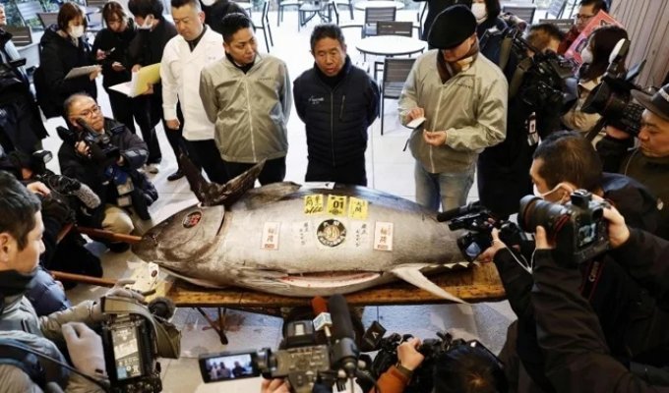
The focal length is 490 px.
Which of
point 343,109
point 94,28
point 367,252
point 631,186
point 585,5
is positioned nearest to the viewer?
point 631,186

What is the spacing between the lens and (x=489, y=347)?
2.62 m

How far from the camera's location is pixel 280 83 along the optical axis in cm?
297

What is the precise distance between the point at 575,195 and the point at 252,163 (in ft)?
6.96

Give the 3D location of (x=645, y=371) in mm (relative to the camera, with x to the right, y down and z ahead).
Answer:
(899, 507, 1425)

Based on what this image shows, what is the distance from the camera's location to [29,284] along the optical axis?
158 cm

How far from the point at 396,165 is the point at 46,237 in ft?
9.40

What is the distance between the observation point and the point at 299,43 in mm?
7605

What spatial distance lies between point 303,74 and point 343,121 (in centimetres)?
38

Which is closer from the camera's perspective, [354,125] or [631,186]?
[631,186]

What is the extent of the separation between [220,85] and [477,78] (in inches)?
56.2

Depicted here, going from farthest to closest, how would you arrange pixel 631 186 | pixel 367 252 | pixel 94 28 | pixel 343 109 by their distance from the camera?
pixel 94 28, pixel 343 109, pixel 367 252, pixel 631 186

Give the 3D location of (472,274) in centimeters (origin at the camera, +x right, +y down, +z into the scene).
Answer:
(69, 39, 245)

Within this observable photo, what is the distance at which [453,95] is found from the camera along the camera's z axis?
256 centimetres

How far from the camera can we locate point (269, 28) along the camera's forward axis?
304 inches

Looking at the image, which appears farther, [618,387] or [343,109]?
[343,109]

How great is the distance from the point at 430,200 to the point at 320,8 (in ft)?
19.5

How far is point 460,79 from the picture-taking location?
8.21ft

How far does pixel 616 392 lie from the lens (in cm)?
116

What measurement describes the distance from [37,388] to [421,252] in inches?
63.0

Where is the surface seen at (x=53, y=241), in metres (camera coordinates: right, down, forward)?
(-1.43, 0.23, 2.52)

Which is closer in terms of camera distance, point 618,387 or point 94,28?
point 618,387

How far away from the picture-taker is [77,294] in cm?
304
